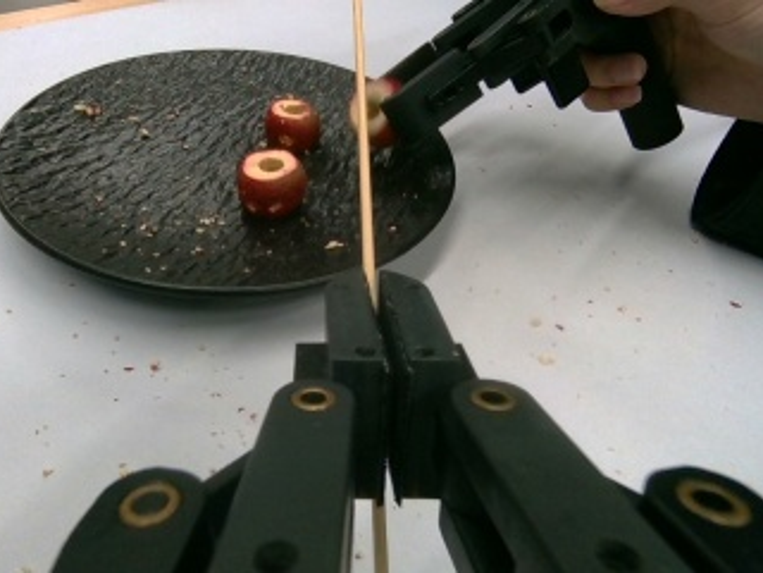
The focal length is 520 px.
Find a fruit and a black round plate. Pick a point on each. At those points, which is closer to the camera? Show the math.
Fruit: pixel (273, 173), depth ≈ 21.6 cm
Black round plate: pixel (118, 153), depth ≈ 24.8 cm
Depths: 21.6 < 24.8
Answer: fruit
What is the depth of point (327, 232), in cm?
21.5
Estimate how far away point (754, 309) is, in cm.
22.5
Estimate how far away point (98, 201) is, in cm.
21.6
